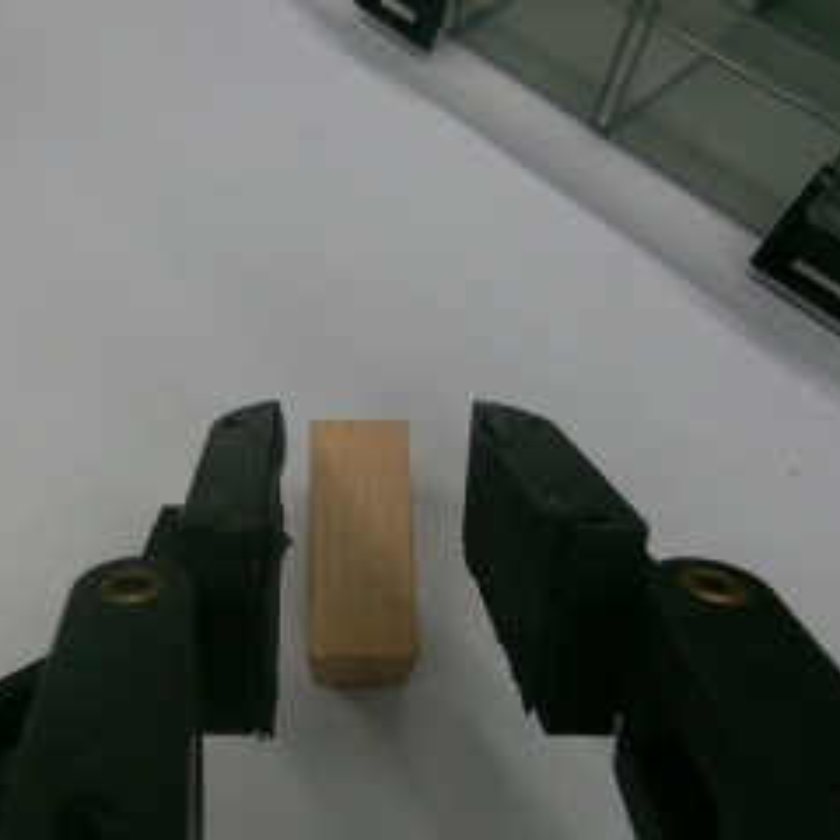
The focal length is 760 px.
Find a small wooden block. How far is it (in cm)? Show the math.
Pixel: (358, 547)
Edge pixels: (309, 553), (411, 553)
Apparent span = 411 - 309 = 102 px
True span ≈ 1.4 cm
Depth = focal length · true span / apparent span = 760 · 1.4 / 102 = 10.4 cm
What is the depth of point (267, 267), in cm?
16.2
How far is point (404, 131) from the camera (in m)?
0.18
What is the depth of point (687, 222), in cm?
16.7
